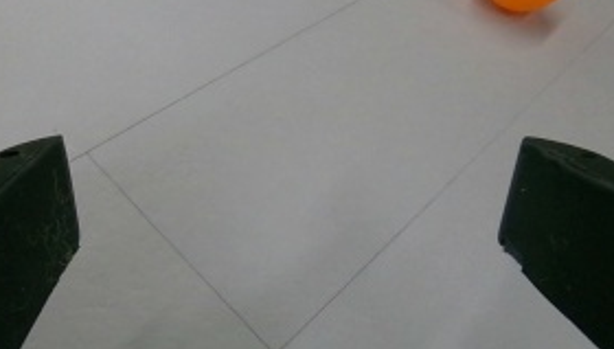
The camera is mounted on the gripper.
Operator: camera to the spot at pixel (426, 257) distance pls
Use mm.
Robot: 155 mm
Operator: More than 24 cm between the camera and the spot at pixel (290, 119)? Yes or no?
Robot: no
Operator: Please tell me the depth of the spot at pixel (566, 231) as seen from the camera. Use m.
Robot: 0.083 m
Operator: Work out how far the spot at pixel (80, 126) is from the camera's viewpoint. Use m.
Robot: 0.161 m
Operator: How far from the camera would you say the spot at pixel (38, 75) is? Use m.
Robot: 0.172 m
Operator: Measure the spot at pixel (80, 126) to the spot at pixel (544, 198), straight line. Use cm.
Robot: 14.4 cm
